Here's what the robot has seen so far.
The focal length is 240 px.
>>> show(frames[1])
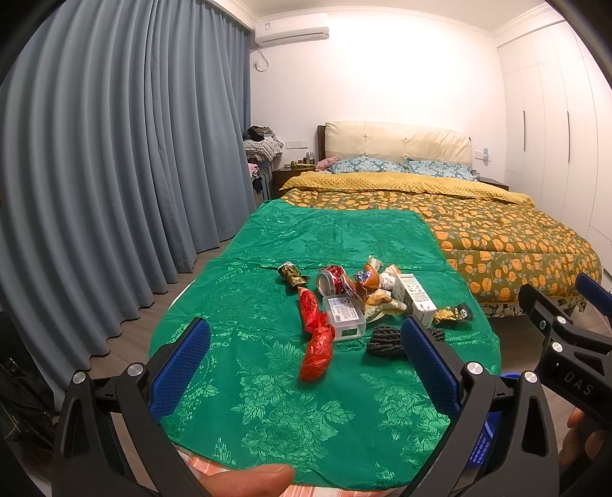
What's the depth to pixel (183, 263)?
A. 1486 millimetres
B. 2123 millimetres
A.
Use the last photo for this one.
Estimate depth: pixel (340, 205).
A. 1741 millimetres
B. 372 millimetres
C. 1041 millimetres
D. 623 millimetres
C.
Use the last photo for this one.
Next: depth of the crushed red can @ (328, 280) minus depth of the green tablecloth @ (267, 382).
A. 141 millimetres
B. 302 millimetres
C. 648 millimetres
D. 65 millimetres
A.
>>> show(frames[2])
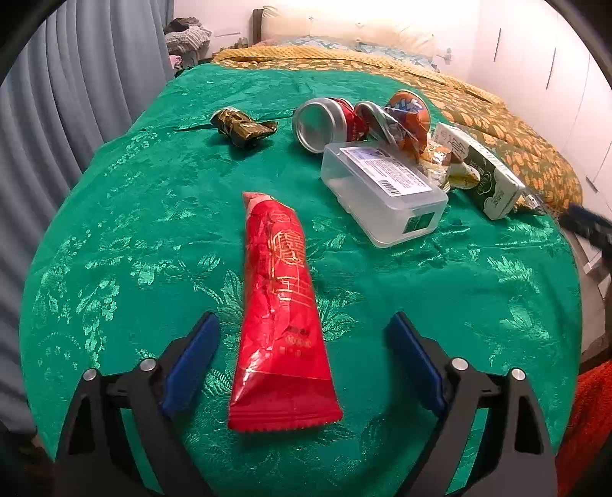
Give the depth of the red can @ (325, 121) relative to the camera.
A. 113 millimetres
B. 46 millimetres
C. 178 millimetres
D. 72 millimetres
C.
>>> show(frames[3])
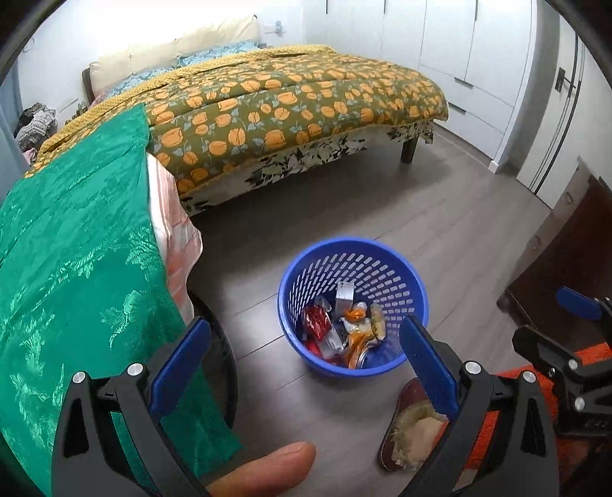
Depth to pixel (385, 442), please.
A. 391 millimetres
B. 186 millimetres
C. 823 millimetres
A.
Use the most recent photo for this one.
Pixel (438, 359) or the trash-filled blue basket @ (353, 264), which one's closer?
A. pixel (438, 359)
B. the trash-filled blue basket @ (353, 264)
A.
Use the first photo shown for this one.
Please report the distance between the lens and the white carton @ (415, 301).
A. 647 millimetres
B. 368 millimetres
B.
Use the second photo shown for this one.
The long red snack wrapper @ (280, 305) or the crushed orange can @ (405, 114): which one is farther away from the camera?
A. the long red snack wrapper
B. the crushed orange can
B.
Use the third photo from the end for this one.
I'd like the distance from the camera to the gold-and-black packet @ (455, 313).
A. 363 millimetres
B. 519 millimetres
A.
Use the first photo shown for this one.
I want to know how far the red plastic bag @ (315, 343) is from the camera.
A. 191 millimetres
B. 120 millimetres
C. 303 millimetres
C.
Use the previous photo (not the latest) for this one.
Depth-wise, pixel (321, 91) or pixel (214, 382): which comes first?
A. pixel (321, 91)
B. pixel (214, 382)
B.
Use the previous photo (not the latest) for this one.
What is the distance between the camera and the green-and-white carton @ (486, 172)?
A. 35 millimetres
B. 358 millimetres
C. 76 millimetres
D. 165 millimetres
D.
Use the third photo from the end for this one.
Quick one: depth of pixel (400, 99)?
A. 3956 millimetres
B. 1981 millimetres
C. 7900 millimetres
B.
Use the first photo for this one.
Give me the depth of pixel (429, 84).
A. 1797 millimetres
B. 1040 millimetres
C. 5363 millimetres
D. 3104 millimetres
A.
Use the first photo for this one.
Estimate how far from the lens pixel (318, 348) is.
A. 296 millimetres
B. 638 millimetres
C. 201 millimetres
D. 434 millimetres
A.
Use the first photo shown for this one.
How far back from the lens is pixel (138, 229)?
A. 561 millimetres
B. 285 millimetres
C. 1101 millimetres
C.
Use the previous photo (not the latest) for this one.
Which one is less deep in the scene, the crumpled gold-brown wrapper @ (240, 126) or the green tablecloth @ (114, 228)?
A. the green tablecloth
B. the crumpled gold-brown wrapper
A.
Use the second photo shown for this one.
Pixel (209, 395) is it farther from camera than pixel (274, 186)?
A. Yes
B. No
B.
